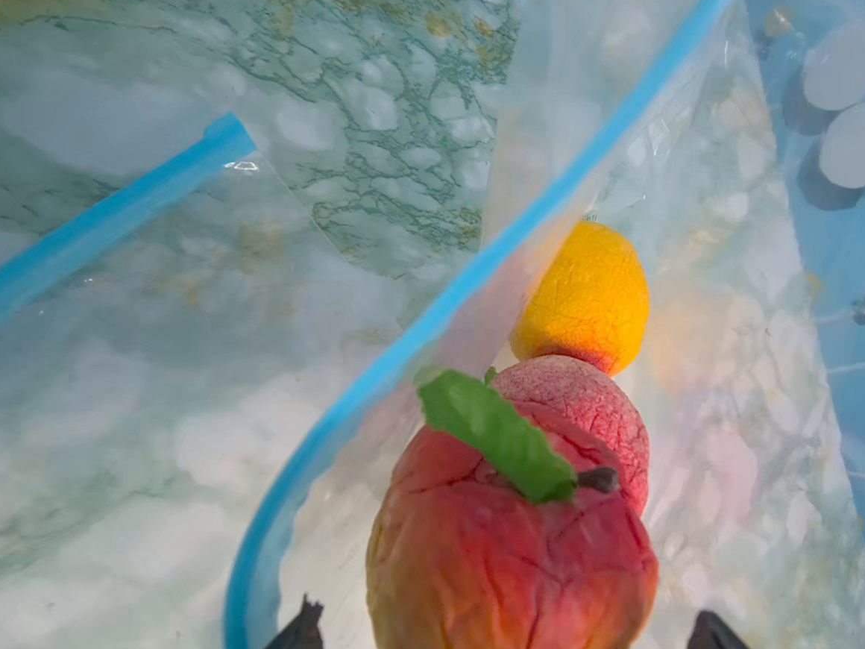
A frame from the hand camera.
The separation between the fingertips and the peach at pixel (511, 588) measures 0.9 centimeters.
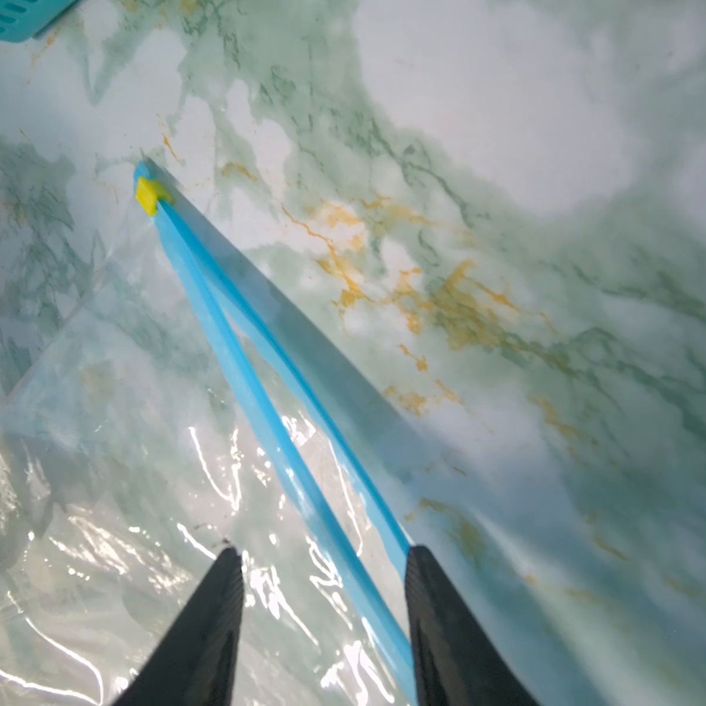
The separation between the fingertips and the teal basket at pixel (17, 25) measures 24.8 centimeters.
